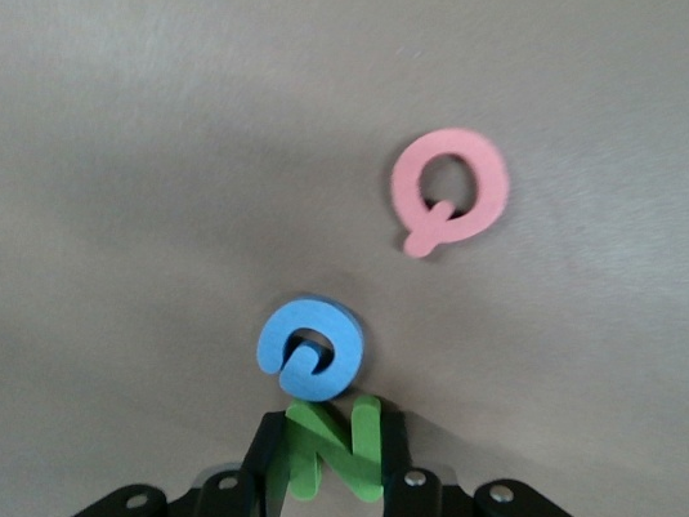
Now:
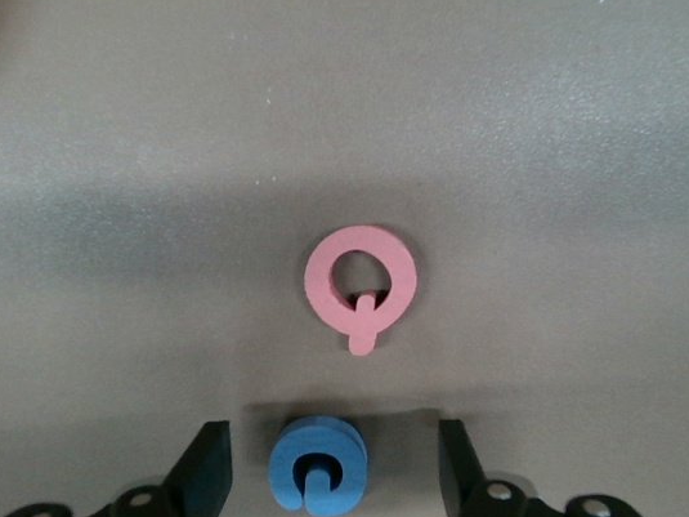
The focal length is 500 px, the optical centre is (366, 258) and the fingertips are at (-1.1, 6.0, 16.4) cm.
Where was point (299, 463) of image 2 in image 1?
[296, 333]
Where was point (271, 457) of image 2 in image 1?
[274, 314]
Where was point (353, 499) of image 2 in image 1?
[334, 390]
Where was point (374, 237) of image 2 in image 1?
[483, 150]
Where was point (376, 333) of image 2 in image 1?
[438, 242]
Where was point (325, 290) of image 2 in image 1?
[411, 179]
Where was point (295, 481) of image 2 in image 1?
[284, 348]
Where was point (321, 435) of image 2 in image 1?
[329, 315]
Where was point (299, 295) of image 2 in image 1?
[384, 174]
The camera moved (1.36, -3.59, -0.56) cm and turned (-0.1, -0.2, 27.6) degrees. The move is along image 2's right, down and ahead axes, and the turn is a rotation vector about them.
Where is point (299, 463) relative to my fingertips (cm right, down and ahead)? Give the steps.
Same point in image 1: (296, 333)
Lens distortion: small
Without the rotation = (296, 333) rotated by (0.1, 0.2, -27.6) degrees = (340, 356)
Disparity in y = 356 - 463 = -107 px
Pixels from centre = 356 - 258 = 98 px
Depth = (focal length × move down - pixels from centre × move ahead) / disparity = (500 × (-3.59) - 98 × (-0.56)) / (-107) = (-1795 - (-54.88)) / (-107) = -1740.12 / (-107) = 16.3 cm
Right of the camera = (x - centre x) × depth / focal length = (299 - 366) × 16.3 / 500 = -2.2 cm
Down from the camera = (y - centre y) × depth / focal length = (463 - 258) × 16.3 / 500 = 6.7 cm
From the fingertips = (right, down, depth) - fingertips = (-2.2, 6.7, 16.3) - (-1.1, 6.0, 16.4) = (-1.1, 0.7, -0.1) cm
Would the fingertips close on that exact spot? yes
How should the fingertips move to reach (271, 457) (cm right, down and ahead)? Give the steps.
Same point in image 1: (274, 314)
Lens distortion: small
Without the rotation = (274, 314) rotated by (0.1, 0.2, -27.6) degrees = (312, 349)
Disparity in y = 349 - 457 = -108 px
Pixels from centre = 349 - 258 = 91 px
Depth = (focal length × move down - pixels from centre × move ahead) / disparity = (500 × (-3.59) - 91 × (-0.56)) / (-108) = (-1795 - (-50.96)) / (-108) = -1744.04 / (-108) = 16.1 cm
Right of the camera = (x - centre x) × depth / focal length = (271 - 366) × 16.1 / 500 = -3.1 cm
Down from the camera = (y - centre y) × depth / focal length = (457 - 258) × 16.1 / 500 = 6.4 cm
From the fingertips = (right, down, depth) - fingertips = (-3.1, 6.4, 16.1) - (-1.1, 6.0, 16.4) = (-2.0, 0.4, -0.3) cm
Would the fingertips close on that exact spot? maybe
